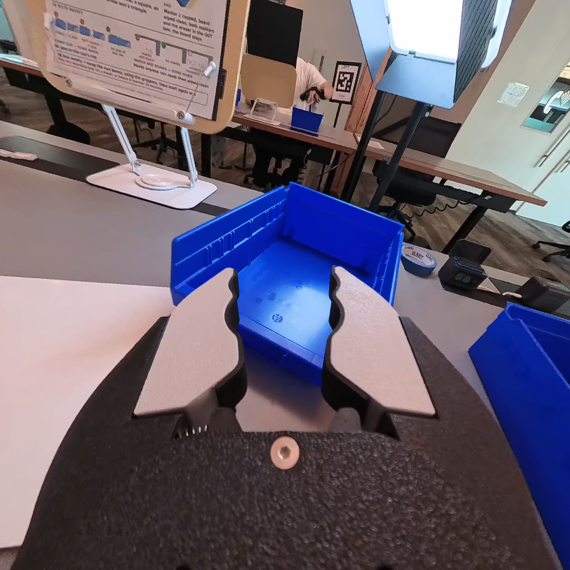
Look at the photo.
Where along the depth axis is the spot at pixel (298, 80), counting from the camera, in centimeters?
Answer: About 188.2 centimeters from the camera.
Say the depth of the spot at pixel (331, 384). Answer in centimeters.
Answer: Somewhere near 7.3 centimeters.
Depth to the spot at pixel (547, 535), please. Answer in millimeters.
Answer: Maybe 212 millimeters.
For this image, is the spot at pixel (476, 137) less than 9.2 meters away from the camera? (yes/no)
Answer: Yes
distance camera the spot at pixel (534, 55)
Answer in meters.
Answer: 3.193 meters from the camera.
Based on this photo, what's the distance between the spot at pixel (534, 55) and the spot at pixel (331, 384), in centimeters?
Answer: The distance is about 550.2 centimeters.
